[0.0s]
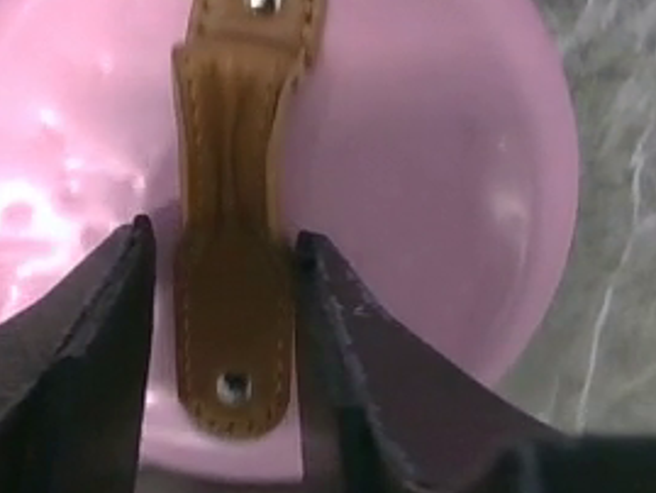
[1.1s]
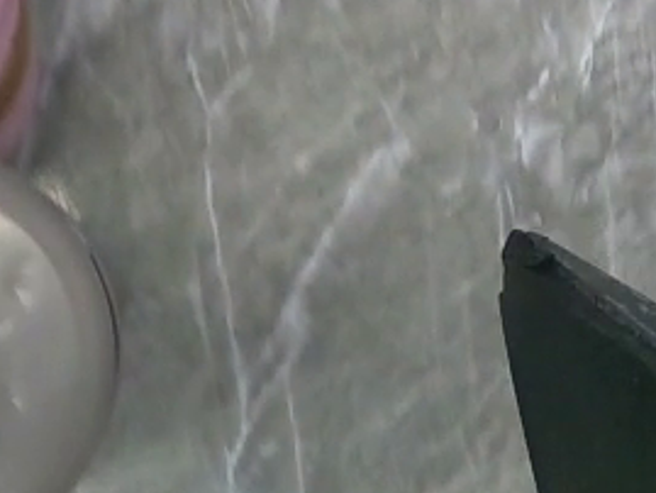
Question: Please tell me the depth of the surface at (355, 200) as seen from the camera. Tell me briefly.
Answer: The depth of the surface at (355, 200) is 42.4 cm.

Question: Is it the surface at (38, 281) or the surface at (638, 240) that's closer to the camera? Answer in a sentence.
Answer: Of the surface at (38, 281) and the surface at (638, 240), nearest the camera position is the surface at (38, 281).

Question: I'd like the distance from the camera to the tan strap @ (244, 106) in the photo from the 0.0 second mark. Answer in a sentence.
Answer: The distance between the lens and the tan strap @ (244, 106) in the photo from the 0.0 second mark is 13.7 cm.

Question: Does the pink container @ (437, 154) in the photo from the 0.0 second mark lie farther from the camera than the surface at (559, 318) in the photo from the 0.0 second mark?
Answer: No

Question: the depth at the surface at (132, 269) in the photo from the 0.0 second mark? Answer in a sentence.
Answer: The surface at (132, 269) in the photo from the 0.0 second mark is at a depth of 12.4 cm.

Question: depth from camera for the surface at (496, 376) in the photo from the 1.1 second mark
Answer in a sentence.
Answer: The depth of the surface at (496, 376) in the photo from the 1.1 second mark is 43.7 cm.

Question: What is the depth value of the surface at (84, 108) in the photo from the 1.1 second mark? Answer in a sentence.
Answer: The distance between the lens and the surface at (84, 108) in the photo from the 1.1 second mark is 39.7 cm.

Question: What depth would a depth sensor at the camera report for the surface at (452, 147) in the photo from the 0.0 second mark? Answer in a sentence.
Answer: From the lens, the surface at (452, 147) in the photo from the 0.0 second mark is about 14.9 cm away.

